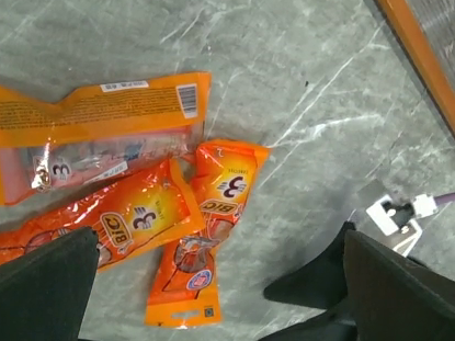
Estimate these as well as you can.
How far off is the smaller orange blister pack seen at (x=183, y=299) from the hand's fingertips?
Estimated at 24.5 cm.
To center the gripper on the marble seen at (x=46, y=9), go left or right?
Left, I think.
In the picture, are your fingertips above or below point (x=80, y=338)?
The fingertips appear above point (x=80, y=338) in the picture.
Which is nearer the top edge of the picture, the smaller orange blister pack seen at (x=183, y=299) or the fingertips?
The fingertips are closer to the top edge than the smaller orange blister pack seen at (x=183, y=299).
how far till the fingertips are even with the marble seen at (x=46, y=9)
About 17.1 cm, forward only.
